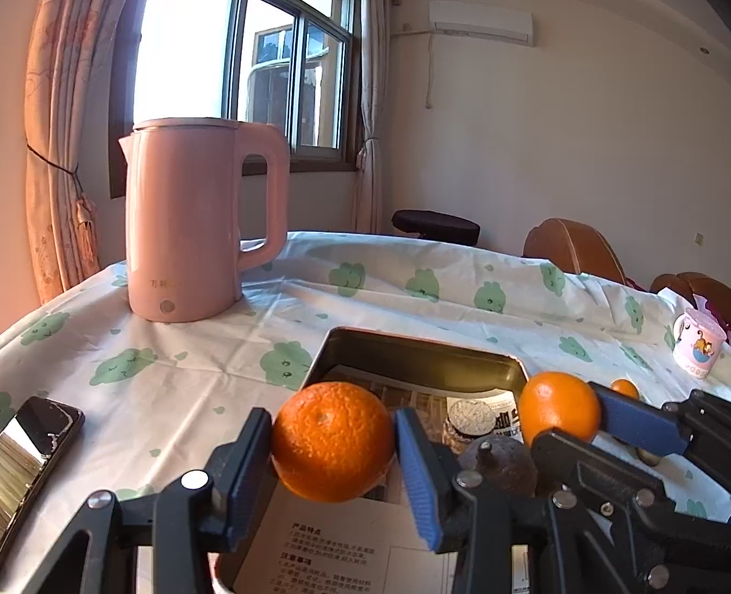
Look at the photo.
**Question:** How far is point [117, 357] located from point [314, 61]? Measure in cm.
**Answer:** 216.6 centimeters.

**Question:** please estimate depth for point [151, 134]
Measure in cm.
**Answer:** 24.1 centimeters.

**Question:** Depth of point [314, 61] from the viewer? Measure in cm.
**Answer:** 172.5 centimeters.

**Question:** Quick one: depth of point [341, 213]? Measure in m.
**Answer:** 2.228 meters.

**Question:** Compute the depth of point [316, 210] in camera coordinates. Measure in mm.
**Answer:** 1936 millimeters.

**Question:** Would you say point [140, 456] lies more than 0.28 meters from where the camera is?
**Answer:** No.

